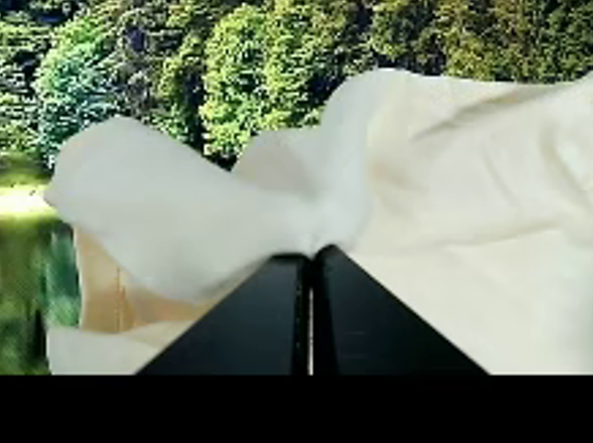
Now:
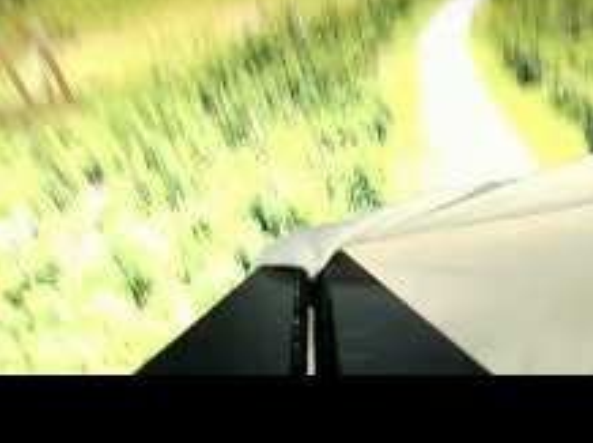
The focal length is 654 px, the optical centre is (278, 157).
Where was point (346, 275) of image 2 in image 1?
on the gripper
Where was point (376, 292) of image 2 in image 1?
on the gripper
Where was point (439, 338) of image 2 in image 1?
on the gripper
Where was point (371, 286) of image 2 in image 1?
on the gripper
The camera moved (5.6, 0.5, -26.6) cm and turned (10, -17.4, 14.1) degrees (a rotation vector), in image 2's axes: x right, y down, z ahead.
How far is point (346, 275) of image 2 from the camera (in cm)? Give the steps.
Same point in image 1: it moves with the camera, so can't triangulate
Depth ≈ 14.8 cm
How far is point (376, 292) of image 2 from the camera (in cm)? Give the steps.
Same point in image 1: it moves with the camera, so can't triangulate
Depth ≈ 13.8 cm
